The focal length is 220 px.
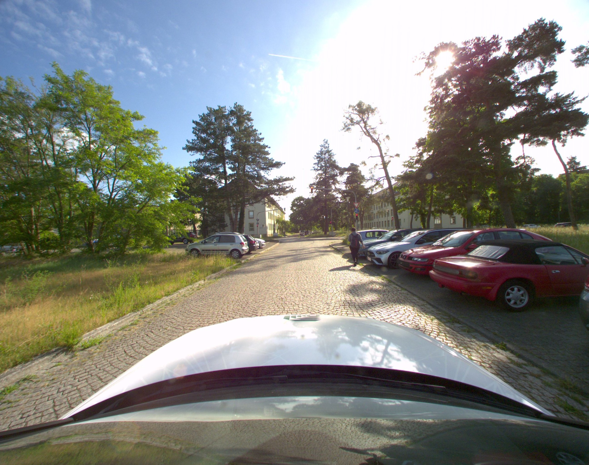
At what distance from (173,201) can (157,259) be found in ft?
18.1

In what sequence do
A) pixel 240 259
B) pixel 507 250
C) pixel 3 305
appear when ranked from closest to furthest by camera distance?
1. pixel 507 250
2. pixel 3 305
3. pixel 240 259

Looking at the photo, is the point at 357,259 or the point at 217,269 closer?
the point at 217,269

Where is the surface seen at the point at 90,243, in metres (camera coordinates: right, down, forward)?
(-12.09, 0.68, 12.81)

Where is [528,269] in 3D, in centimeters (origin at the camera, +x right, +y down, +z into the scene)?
(416, 69, 399)

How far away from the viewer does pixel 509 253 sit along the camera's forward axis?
4243 millimetres

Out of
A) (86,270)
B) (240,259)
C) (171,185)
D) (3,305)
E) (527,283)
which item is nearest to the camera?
(527,283)

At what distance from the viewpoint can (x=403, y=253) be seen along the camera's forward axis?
24.3 ft

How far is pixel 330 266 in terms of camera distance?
927 cm

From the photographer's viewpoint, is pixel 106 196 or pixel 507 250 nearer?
pixel 507 250

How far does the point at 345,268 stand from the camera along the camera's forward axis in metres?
8.70

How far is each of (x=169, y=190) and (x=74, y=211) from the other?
25.0 feet

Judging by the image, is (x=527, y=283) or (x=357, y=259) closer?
(x=527, y=283)

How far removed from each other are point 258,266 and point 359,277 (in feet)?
15.9

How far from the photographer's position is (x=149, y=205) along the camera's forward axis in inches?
487

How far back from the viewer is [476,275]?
4103 millimetres

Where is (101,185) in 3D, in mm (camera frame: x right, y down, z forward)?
(-11924, -2716, 13331)

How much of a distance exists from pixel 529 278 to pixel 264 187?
33928 mm

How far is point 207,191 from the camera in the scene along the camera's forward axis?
3111 centimetres

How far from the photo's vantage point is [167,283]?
256 inches

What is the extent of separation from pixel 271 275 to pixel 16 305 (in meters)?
6.07

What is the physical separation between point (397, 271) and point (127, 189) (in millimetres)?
13348

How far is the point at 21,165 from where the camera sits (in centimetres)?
1034
